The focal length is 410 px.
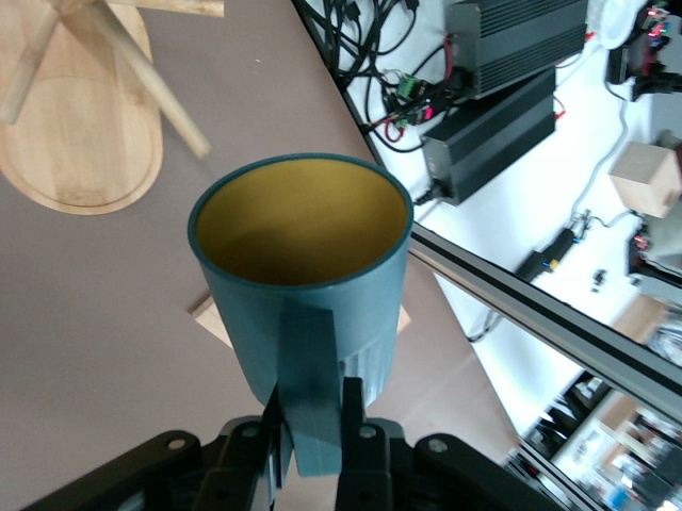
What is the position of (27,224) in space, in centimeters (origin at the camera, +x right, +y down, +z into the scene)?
(-30.4, -3.5, 39.2)

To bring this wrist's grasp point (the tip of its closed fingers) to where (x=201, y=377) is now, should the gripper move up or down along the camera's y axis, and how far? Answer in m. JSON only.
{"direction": "down", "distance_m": 0.104}

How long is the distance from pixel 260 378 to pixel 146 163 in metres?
0.341

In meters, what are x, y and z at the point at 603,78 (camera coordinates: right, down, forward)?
(0.523, -0.367, 0.825)

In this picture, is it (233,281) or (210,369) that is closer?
(233,281)

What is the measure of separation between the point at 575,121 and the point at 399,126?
487 millimetres

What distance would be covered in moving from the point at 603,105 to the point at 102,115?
93.7 cm

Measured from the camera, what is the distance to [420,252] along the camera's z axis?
616 millimetres

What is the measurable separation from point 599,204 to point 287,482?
99.6 centimetres

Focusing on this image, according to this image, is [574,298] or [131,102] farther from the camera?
[574,298]

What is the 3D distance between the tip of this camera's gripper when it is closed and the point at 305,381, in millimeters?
52

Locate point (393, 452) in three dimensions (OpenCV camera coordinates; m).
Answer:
(0.014, 0.054, 0.116)

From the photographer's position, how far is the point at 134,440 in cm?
56.6

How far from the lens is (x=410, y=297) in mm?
773

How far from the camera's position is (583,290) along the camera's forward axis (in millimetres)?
1235

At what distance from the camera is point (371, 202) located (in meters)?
0.173

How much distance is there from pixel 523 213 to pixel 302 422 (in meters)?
0.861

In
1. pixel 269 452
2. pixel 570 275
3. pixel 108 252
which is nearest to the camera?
pixel 269 452

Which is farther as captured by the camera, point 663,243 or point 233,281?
point 663,243

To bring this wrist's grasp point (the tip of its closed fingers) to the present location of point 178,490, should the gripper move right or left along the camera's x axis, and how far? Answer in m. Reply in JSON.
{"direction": "left", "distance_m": 0.033}

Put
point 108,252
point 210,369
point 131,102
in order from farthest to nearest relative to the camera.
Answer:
point 210,369 > point 108,252 > point 131,102

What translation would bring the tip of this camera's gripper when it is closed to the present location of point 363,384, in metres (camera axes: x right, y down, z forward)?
(0.018, -0.011, 0.004)

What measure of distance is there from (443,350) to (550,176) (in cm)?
44.0

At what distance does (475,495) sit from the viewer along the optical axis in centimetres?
9.2

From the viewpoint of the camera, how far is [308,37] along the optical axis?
0.464 meters

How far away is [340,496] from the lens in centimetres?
8.4

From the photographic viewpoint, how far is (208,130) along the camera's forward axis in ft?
1.467
